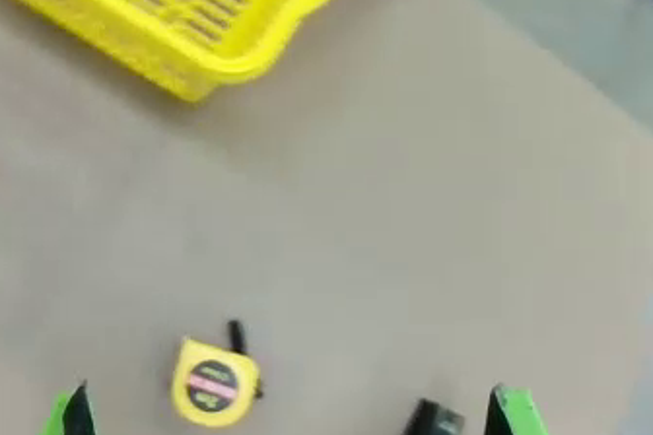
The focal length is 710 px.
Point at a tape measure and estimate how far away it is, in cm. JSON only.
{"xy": [216, 383], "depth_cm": 50.2}
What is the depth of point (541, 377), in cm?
57.7
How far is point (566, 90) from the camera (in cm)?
63.4
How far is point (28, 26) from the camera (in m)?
0.54
